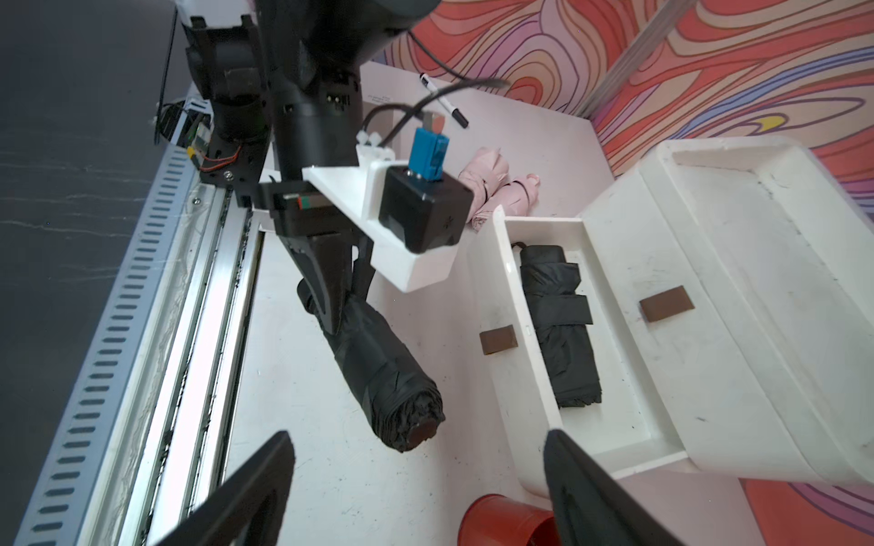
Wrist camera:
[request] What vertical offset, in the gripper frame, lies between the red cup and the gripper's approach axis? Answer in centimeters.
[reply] 23.6 centimeters down.
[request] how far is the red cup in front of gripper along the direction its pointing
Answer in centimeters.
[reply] 9.7 centimeters.
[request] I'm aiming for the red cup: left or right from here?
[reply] Right.
